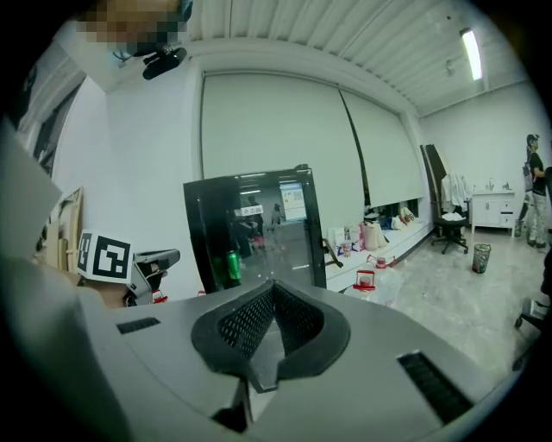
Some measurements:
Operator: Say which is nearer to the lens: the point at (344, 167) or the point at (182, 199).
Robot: point at (182, 199)
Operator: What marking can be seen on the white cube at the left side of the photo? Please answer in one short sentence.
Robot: It bears a black and white square marker pattern.
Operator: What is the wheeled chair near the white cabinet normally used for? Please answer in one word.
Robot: Sitting
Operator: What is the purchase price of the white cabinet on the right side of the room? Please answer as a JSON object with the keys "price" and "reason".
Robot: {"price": null, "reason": "The price of the cabinet cannot be determined from the photo."}
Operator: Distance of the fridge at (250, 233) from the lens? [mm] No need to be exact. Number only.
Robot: 362
